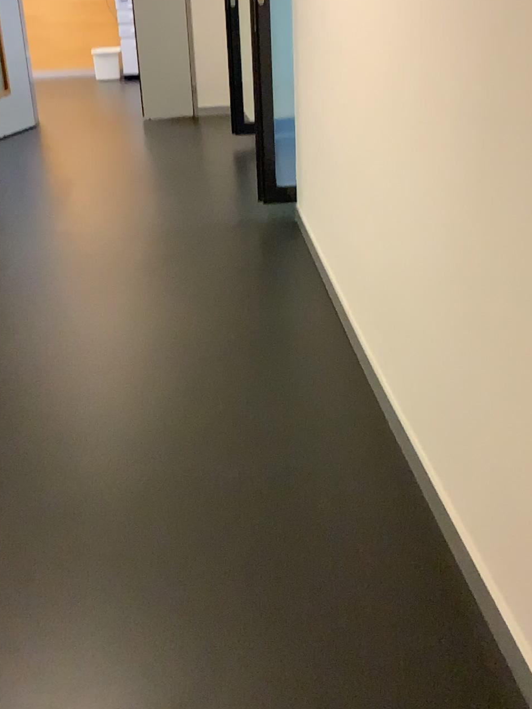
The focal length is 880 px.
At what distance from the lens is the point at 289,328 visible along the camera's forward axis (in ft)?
10.5

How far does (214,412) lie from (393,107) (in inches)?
40.4

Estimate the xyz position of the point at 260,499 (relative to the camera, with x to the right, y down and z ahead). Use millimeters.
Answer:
(-15, 363, 2242)

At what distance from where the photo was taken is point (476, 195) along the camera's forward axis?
1.68m

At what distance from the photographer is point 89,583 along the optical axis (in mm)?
1975

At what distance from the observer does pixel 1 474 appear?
7.86 feet

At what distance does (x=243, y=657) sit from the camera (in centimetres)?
175

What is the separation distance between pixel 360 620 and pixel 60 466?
0.98m

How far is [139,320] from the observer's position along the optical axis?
331cm

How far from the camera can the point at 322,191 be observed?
3.44m

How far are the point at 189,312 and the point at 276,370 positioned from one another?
0.61 m

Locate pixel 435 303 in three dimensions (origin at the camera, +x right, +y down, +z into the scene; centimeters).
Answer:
(39, -12, 204)

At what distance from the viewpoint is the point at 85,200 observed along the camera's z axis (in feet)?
16.2

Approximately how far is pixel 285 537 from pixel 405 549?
0.28 meters

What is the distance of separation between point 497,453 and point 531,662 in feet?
1.20

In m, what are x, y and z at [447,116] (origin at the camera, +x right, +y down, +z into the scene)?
(0.38, -0.50, 1.83)

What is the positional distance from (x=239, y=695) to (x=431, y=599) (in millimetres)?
458

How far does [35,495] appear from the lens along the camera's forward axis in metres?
2.30
